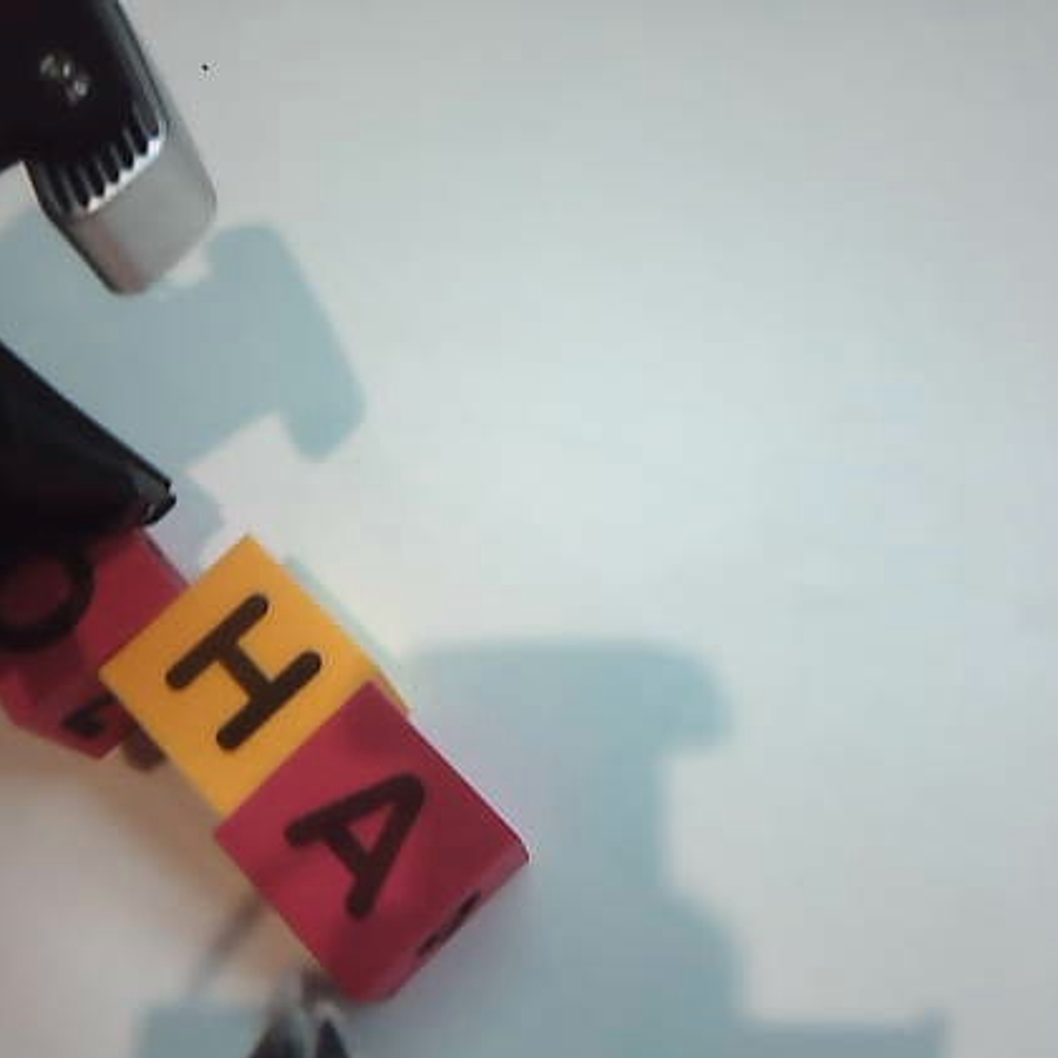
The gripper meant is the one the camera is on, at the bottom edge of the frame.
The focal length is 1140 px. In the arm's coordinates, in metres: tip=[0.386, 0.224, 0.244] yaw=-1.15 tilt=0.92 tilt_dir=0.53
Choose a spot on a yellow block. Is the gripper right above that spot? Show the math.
Yellow block: at (240, 668)
Where the gripper would land: (497, 1041)
Gap right in the image ~ -0.058 m
Gap up in the image ~ 0.082 m
Image right, in the arm's axes = (cos(yaw), sin(yaw)) = (cos(-1.15), sin(-1.15)) = (0.408, -0.913)
Image up, in the arm's axes = (-sin(yaw), cos(yaw)) = (0.913, 0.408)
Move = gap right * image right + gap up * image up = -0.058 * (0.408, -0.913) + 0.082 * (0.913, 0.408) = (0.051, 0.086) m
Goal = tip + move = (0.386, 0.224) + (0.051, 0.086) = (0.437, 0.310) m
Distance to move = sqrt(0.051**2 + 0.086**2) = 0.100 m
Lined up (within 0.02 m)? 0.100 >= 0.02, so no
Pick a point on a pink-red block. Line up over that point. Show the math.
Pink-red block: at (376, 850)
Where the gripper would land: (497, 1041)
Gap right in the image ~ -0.023 m
Gap up in the image ~ 0.039 m
Image right, in the arm's axes = (cos(yaw), sin(yaw)) = (cos(-1.15), sin(-1.15)) = (0.408, -0.913)
Image up, in the arm's axes = (-sin(yaw), cos(yaw)) = (0.913, 0.408)
Move = gap right * image right + gap up * image up = -0.023 * (0.408, -0.913) + 0.039 * (0.913, 0.408) = (0.026, 0.037) m
Goal = tip + move = (0.386, 0.224) + (0.026, 0.037) = (0.412, 0.261) m
Distance to move = sqrt(0.026**2 + 0.037**2) = 0.045 m
Lined up before moving (within 0.02 m)? 0.045 >= 0.02, so no
